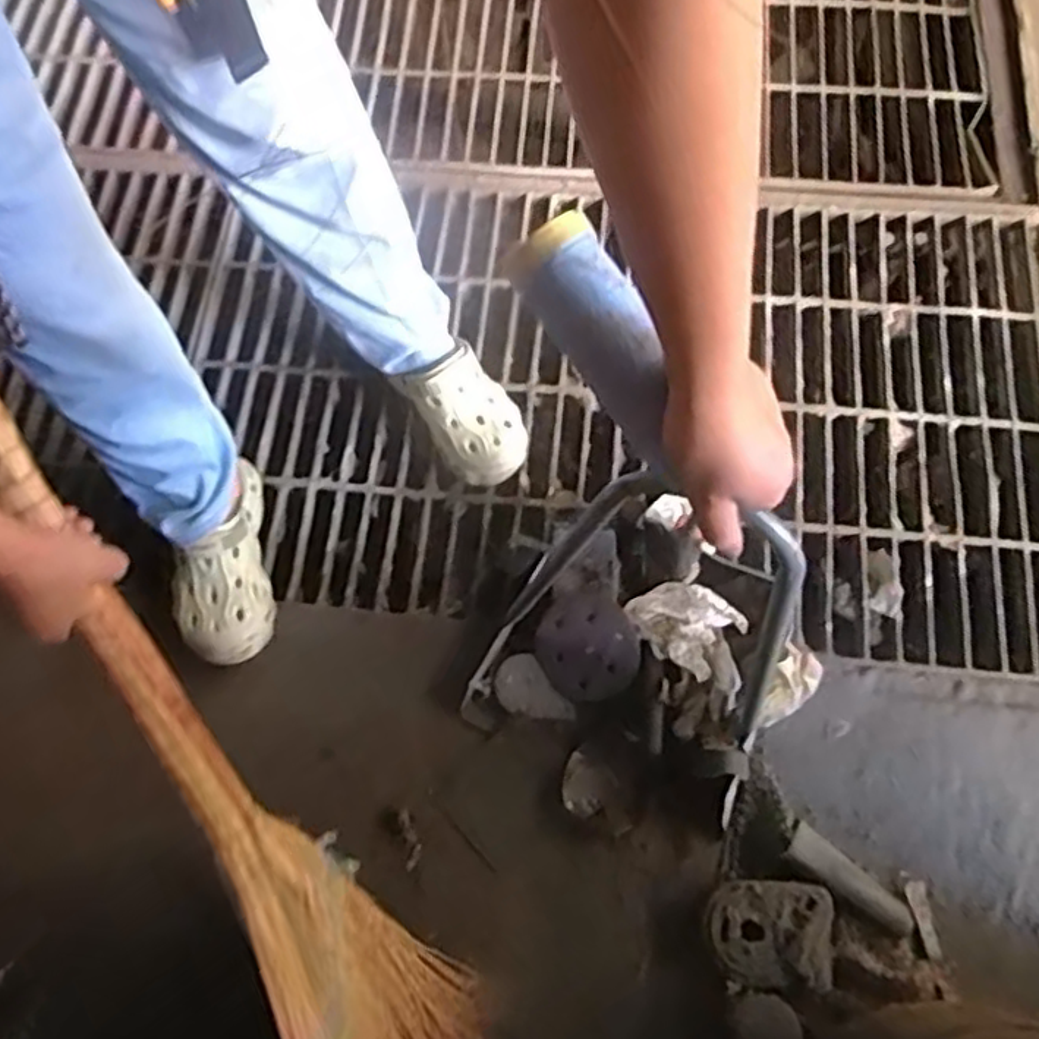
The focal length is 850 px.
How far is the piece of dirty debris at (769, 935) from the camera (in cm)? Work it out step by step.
Endpoints: (705, 927), (833, 927)
Actual size ≈ 12.8 cm
Size in the image = 833 − 705 = 128 px
Distance from the camera = focal length × actual size ÷ size in the image = 850 × 12.8 ÷ 128 = 85.0 cm
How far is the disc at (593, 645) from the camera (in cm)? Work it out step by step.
Endpoints: (587, 585), (587, 704)
Actual size ≈ 13.1 cm
Size in the image = 704 − 585 = 119 px
Distance from the camera = focal length × actual size ÷ size in the image = 850 × 13.1 ÷ 119 = 93.6 cm
